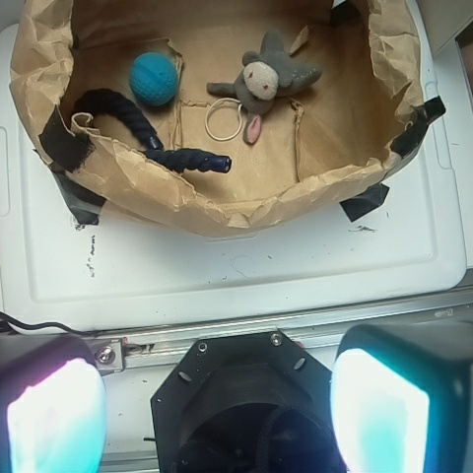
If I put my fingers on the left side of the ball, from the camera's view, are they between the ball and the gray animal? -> No
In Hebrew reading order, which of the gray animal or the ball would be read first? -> The gray animal
